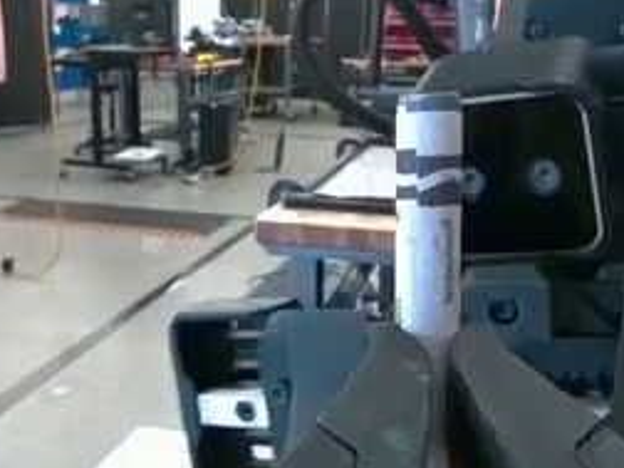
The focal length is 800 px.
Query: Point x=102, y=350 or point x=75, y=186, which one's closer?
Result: point x=102, y=350
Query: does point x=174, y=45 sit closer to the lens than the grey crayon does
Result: No.
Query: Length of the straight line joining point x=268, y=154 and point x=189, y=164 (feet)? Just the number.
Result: 1.9
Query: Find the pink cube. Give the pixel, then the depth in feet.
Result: Pink cube not found.
